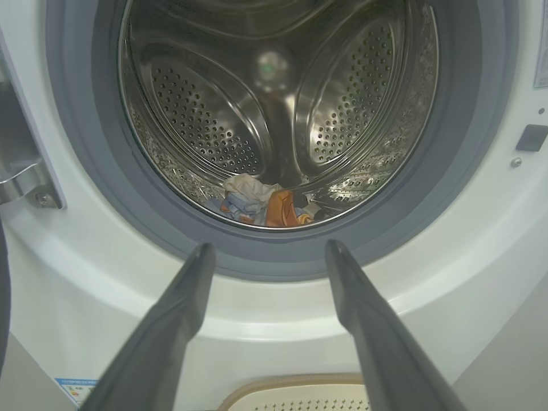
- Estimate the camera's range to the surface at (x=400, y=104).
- 0.524 m
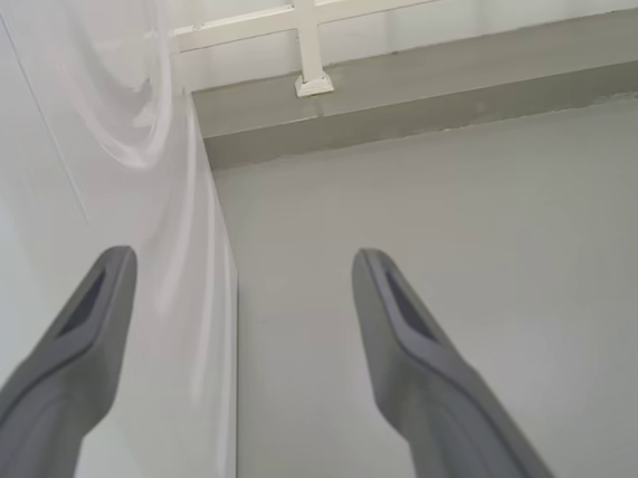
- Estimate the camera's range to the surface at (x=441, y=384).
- 0.082 m
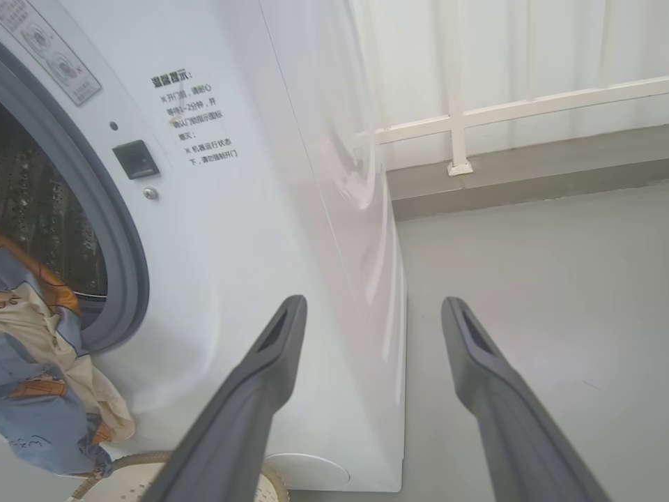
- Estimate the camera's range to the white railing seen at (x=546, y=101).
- 0.972 m
